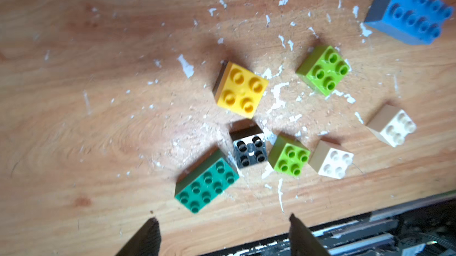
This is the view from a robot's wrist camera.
Would light from a torch held at the blue brick near (407, 13) have to travel left or right across the picture to reach the long green brick near (213, 175)? Return JSON.
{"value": "left"}
As the camera sees it, on which side, left or right, is the yellow brick near (241, 88) free to be touched without a sideways swipe also catching the blue brick near (407, 13)? Return JSON.
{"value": "left"}
If y grows downward from the top of the photo, does the blue brick near (407, 13) have a bigger y than the yellow brick near (241, 88)? Return JSON.
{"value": "no"}
